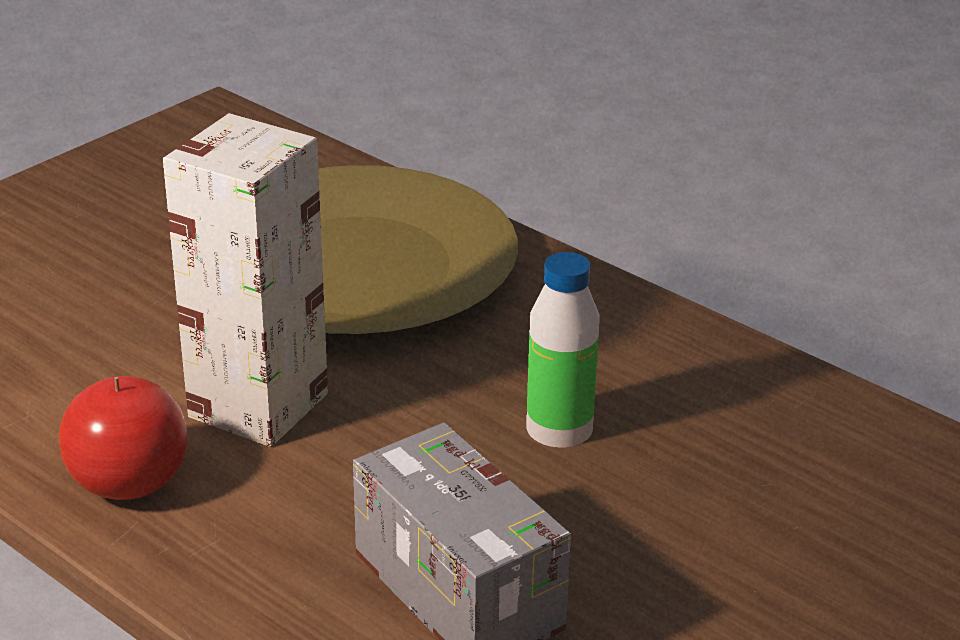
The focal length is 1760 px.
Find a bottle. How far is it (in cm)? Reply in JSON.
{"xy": [563, 354], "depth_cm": 117.3}
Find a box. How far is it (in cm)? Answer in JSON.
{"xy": [460, 540], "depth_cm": 101.7}
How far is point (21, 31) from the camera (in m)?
3.752
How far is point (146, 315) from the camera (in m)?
1.346
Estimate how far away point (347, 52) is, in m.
3.687
